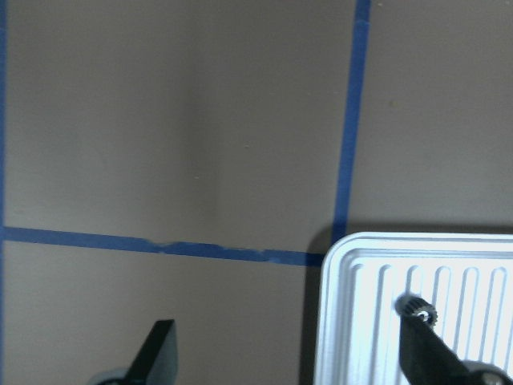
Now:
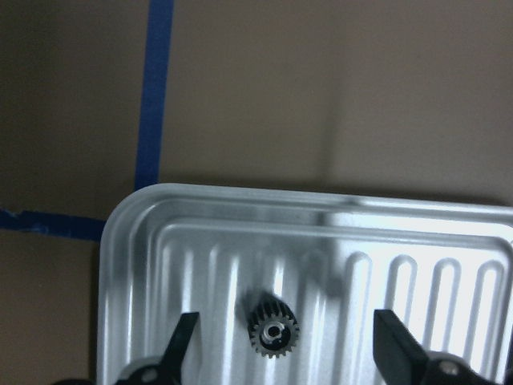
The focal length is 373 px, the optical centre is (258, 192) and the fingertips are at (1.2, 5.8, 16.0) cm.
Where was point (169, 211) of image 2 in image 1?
[360, 247]
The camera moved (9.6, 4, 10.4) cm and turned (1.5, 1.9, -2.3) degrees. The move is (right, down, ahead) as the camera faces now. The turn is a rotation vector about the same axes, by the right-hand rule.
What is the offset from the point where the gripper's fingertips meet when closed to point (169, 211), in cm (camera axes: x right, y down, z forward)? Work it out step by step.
Match in image 1: (360, 247)
Lens distortion: small
With the camera's turn undone = (360, 247) rotated by (-1.5, -1.9, 2.3) degrees = (345, 260)
Disparity in x = 345 - 169 = 176 px
Pixels from centre = 345 - 258 = 87 px
Depth = (focal length * move right - pixels from centre * move ahead) / disparity = (373 * 9.6 - 87 * 10.4) / 176 = (3580.8 - 904.8) / 176 = 2676 / 176 = 15.2 cm
Right of the camera = (x - centre x) * depth / focal length = (169 - 258) * 15.2 / 373 = -3.6 cm
Down from the camera = (y - centre y) * depth / focal length = (211 - 192) * 15.2 / 373 = 0.8 cm
From the fingertips = (right, down, depth) - fingertips = (-3.6, 0.8, 15.2) - (1.2, 5.8, 16.0) = (-4.8, -5.0, -0.8) cm
Would the fingertips close on that exact spot? no
